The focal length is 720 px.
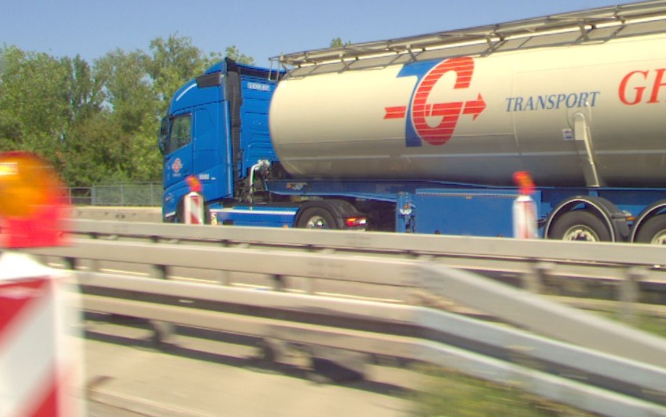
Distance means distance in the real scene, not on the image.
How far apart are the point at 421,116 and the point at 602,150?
317 centimetres

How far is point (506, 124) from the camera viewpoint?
34.6 feet

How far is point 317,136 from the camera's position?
1357cm

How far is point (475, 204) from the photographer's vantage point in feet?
36.1

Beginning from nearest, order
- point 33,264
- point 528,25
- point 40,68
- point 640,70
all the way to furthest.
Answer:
point 33,264 < point 640,70 < point 528,25 < point 40,68

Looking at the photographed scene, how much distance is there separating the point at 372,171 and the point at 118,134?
1343 inches

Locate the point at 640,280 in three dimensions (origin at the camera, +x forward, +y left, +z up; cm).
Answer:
(571, -257, -58)

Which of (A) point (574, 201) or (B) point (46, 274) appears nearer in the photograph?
(B) point (46, 274)

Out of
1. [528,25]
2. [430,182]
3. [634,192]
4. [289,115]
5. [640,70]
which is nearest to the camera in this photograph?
[640,70]

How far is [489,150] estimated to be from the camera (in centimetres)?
1101

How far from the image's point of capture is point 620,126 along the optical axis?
9261mm

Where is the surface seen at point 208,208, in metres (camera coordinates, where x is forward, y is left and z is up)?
(15.95, 2.59, 0.02)

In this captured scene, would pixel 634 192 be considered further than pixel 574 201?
No

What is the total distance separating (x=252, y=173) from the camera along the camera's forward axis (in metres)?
15.1

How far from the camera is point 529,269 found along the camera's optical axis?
6402mm

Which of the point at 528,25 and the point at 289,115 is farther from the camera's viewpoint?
the point at 289,115

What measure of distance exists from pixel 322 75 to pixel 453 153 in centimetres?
355

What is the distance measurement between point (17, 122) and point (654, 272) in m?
59.1

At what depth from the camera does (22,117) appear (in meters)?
57.6

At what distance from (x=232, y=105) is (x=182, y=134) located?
1774mm

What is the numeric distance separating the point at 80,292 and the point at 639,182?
7305mm

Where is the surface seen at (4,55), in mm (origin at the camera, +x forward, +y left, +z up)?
(66764, 28068, 12846)

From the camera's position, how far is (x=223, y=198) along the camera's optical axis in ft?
50.8
